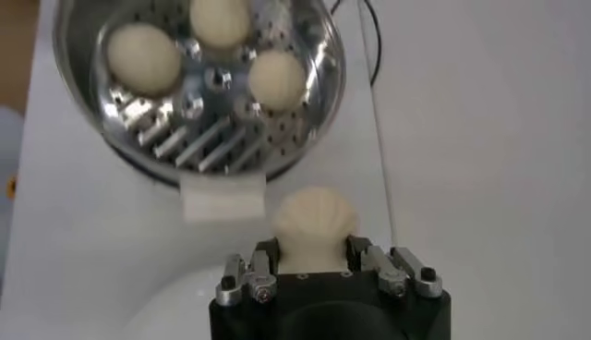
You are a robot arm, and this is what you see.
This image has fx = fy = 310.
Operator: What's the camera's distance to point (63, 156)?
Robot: Its depth is about 0.449 m.
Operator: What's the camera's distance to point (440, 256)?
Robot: Its depth is about 0.609 m.
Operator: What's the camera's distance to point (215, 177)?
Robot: Its depth is about 0.307 m.
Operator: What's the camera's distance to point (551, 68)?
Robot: Its depth is about 0.837 m.
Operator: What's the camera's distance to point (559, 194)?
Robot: Its depth is about 0.752 m.
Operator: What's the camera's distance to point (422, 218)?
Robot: Its depth is about 0.617 m.
